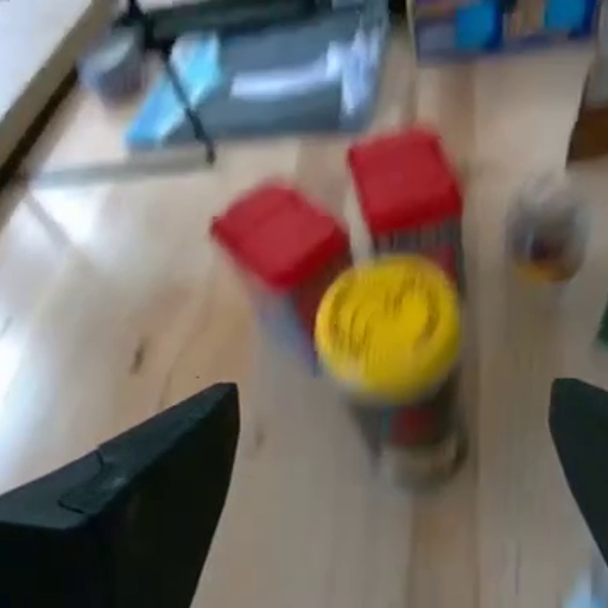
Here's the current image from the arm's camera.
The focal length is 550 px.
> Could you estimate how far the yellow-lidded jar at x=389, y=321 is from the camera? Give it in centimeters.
Maybe 17.9 cm.
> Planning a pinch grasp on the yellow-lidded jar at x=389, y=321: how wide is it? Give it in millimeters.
Best guess: 41 mm.
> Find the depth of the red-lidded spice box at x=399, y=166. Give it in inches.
Its depth is about 10.4 in.
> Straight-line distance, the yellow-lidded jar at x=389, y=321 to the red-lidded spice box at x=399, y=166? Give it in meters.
roughly 0.112 m
